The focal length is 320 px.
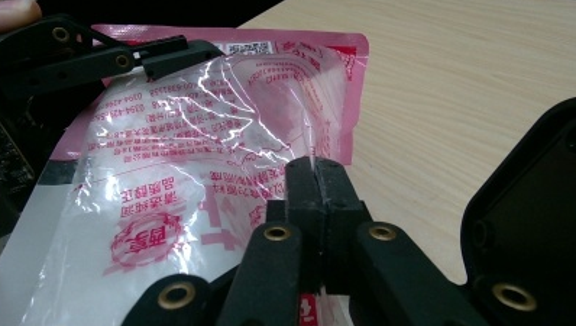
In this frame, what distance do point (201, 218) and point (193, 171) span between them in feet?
0.065

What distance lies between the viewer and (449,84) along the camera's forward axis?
1.044 ft

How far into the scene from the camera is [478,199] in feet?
0.379

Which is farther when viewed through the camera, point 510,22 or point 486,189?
point 510,22

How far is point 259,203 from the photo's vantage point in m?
0.114

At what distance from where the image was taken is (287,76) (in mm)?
153

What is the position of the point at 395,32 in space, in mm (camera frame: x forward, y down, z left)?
(404, -167, -138)

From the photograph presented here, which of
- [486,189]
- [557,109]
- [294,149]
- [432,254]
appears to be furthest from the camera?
[432,254]

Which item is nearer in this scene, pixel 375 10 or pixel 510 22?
pixel 510 22

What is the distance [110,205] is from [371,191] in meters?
0.202

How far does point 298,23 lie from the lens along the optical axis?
481 mm

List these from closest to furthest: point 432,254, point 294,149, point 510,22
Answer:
1. point 294,149
2. point 432,254
3. point 510,22

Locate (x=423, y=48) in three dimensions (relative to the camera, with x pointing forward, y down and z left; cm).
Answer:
(36.8, -13.4, -15.8)

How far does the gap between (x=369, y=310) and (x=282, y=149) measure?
0.253ft

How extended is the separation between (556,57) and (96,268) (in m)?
0.410

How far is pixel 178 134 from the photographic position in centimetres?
13.4

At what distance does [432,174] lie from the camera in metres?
0.255

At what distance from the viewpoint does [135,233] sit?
9.1 centimetres

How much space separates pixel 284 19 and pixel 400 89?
261 millimetres

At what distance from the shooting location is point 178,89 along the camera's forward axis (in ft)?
0.470

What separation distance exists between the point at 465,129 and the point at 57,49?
0.956ft

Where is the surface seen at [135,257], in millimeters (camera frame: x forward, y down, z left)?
(88, 27, 43)
